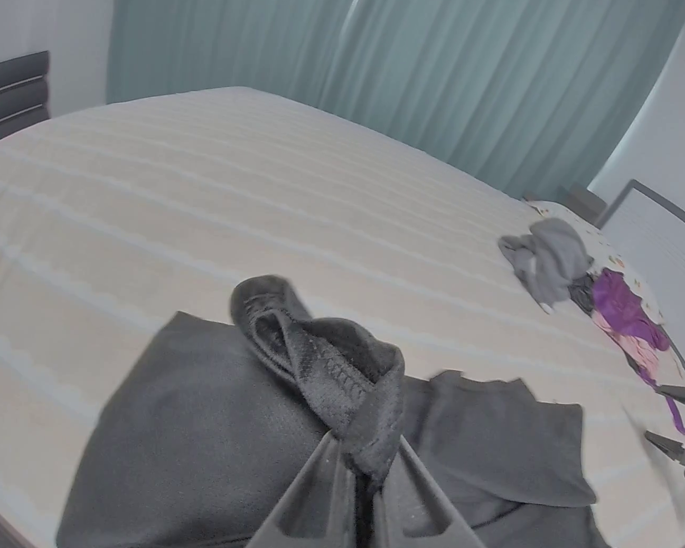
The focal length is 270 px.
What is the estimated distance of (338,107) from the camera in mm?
1354

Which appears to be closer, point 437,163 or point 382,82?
point 437,163

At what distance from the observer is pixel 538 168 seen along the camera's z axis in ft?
4.389

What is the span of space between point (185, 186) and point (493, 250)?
0.550 m

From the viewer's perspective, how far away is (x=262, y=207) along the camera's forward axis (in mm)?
349

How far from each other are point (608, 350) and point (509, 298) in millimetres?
283

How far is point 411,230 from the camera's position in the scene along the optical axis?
0.441 metres

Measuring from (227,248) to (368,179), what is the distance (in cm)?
37.3

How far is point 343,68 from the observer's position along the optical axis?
1229 millimetres

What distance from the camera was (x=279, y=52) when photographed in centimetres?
121.3

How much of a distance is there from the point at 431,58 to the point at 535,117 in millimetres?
646

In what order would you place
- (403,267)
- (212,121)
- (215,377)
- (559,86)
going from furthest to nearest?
(559,86) → (212,121) → (403,267) → (215,377)

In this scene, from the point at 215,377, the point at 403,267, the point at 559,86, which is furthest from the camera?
the point at 559,86

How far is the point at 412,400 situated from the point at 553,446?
150 millimetres

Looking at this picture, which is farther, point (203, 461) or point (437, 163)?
point (437, 163)

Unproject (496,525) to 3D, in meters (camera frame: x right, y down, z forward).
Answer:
(0.098, 0.163, 0.118)

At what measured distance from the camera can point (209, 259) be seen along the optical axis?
252 mm

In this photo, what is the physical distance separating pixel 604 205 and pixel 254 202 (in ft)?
5.778

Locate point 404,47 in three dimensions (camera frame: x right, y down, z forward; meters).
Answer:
(0.281, -1.128, 1.118)

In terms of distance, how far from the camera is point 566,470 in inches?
6.15

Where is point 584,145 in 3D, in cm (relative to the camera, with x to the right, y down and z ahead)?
(139.9, -78.9, 117.1)

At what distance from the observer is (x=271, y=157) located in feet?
1.605

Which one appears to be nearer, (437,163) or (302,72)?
(437,163)
